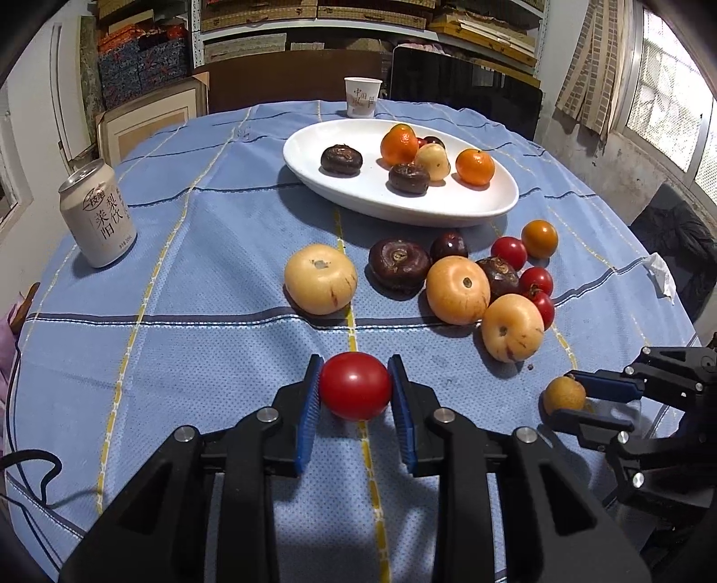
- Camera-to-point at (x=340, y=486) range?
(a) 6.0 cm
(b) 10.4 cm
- b
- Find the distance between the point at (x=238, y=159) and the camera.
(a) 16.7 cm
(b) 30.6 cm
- b
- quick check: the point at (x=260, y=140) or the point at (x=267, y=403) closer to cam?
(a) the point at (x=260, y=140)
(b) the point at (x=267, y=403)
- b
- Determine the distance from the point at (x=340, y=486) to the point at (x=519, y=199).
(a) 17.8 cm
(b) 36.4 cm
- b
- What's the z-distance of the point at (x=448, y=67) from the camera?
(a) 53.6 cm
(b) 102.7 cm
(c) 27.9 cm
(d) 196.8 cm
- d
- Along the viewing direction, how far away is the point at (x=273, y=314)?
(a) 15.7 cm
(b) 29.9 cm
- a
